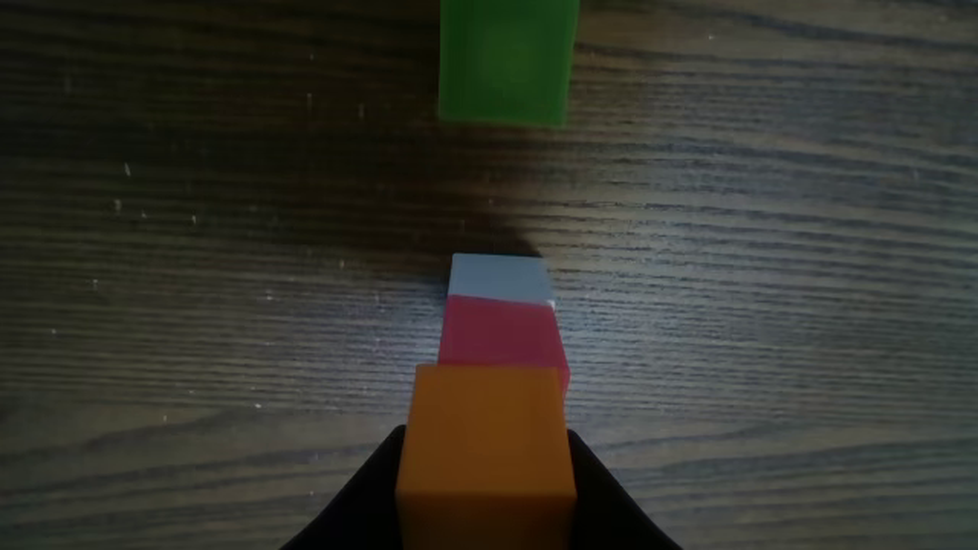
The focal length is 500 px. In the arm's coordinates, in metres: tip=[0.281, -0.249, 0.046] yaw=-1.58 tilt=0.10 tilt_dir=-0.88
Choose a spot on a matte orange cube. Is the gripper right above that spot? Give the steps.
Matte orange cube: pixel (486, 448)
Going straight down, the gripper lands at: (476, 319)
Gap right in the image ≈ 0.001 m
Gap up in the image ≈ 0.016 m, after correcting for the viewing angle (in raw pixels, the point is below the landing spot)
Image right, in the arm's axes = (cos(yaw), sin(yaw)) = (cos(-1.58), sin(-1.58)) = (-0.009, -1.000)
Image up, in the arm's axes = (-sin(yaw), cos(yaw)) = (1.000, -0.009)
Move = gap right * image right + gap up * image up = 0.001 * (-0.009, -1.000) + 0.016 * (1.000, -0.009) = (0.016, -0.001) m
Target = tip + move = (0.281, -0.249) + (0.016, -0.001) = (0.297, -0.250) m
Distance to move = sqrt(0.016^2 + (-0.001)^2) = 0.016 m
Lined up (within 0.02 m)? 0.016 < 0.02, so yes
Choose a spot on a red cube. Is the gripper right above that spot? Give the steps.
Red cube: pixel (505, 339)
Going straight down, the gripper lands at: (476, 319)
Gap right in the image ≈ 0.006 m
Gap up in the image ≈ 0.016 m, after correcting for the viewing angle (in raw pixels, the point is below the landing spot)
Image right, in the arm's axes = (cos(yaw), sin(yaw)) = (cos(-1.58), sin(-1.58)) = (-0.009, -1.000)
Image up, in the arm's axes = (-sin(yaw), cos(yaw)) = (1.000, -0.009)
Move = gap right * image right + gap up * image up = 0.006 * (-0.009, -1.000) + 0.016 * (1.000, -0.009) = (0.016, -0.006) m
Target = tip + move = (0.281, -0.249) + (0.016, -0.006) = (0.297, -0.255) m
Distance to move = sqrt(0.016^2 + (-0.006)^2) = 0.017 m
Lined up (within 0.02 m)? 0.017 < 0.02, so yes
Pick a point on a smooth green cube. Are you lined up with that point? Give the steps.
Smooth green cube: pixel (506, 61)
Going straight down, the gripper lands at: (476, 319)
Gap right in the image ≈ 0.006 m
Gap up in the image ≈ 0.071 m
Image right, in the arm's axes = (cos(yaw), sin(yaw)) = (cos(-1.58), sin(-1.58)) = (-0.009, -1.000)
Image up, in the arm's axes = (-sin(yaw), cos(yaw)) = (1.000, -0.009)
Move = gap right * image right + gap up * image up = 0.006 * (-0.009, -1.000) + 0.071 * (1.000, -0.009) = (0.071, -0.007) m
Target = tip + move = (0.281, -0.249) + (0.071, -0.007) = (0.352, -0.256) m
Distance to move = sqrt(0.071^2 + (-0.007)^2) = 0.071 m
Lined up (within 0.02 m)? 0.071 >= 0.02, so no
